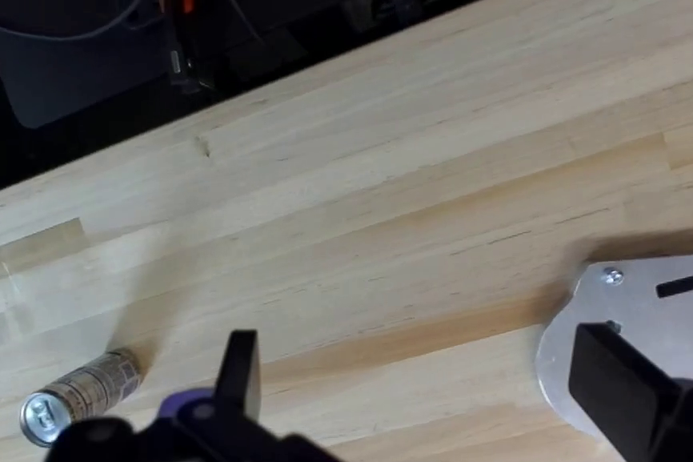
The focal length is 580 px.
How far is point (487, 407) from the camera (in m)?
0.566
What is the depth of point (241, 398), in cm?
12.1
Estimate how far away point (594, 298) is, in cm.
51.3
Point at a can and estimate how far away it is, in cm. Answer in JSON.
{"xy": [81, 396], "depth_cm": 53.1}
